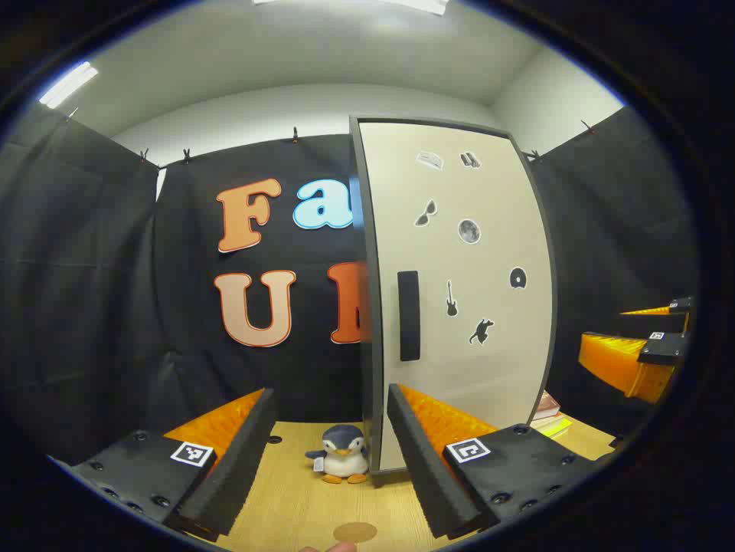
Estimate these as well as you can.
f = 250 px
The point at x=189, y=267 is more remote from the camera than the point at x=455, y=222 by 361 millimetres.
In the real scene, the point at x=165, y=234 and the point at x=342, y=209 are separated by 734 millimetres, point to point.
The picture puts the point at x=484, y=215 at a depth of 428 millimetres.
For the point at x=342, y=209 versus the point at x=328, y=439, closer to the camera is the point at x=328, y=439.
In camera coordinates, the point at x=165, y=234 has a depth of 720 millimetres.
From the lens, the point at x=291, y=179 is about 890 millimetres away.
